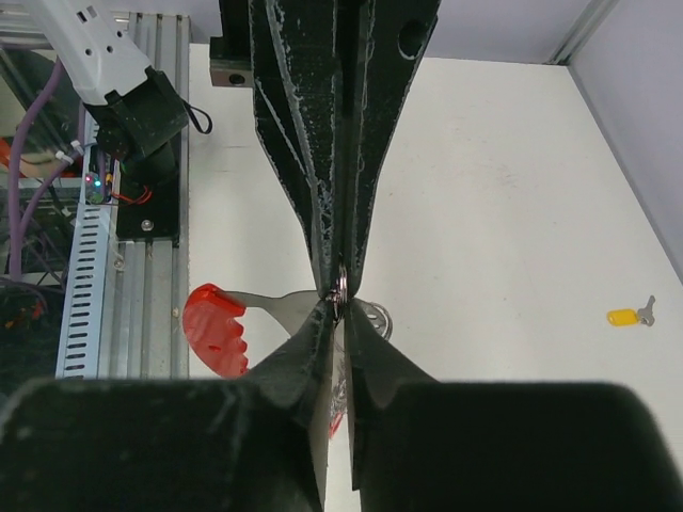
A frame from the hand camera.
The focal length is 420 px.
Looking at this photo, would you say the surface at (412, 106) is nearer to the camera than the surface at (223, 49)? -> no
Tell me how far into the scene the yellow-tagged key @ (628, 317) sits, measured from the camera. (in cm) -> around 57.3 cm
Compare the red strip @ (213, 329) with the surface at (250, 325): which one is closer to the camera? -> the red strip @ (213, 329)
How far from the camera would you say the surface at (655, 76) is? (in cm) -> around 66.8 cm
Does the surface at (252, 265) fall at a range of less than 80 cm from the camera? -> yes
